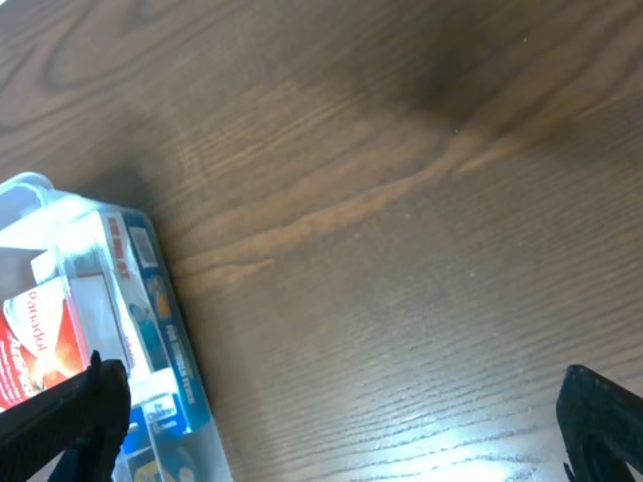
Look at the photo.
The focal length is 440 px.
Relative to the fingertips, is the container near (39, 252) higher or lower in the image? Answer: higher
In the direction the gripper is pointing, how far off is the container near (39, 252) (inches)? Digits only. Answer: 9.3
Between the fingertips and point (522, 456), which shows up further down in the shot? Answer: point (522, 456)
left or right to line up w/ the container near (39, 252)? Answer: left
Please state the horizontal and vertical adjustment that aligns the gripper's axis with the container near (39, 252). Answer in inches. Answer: left by 9.6, down by 3.2
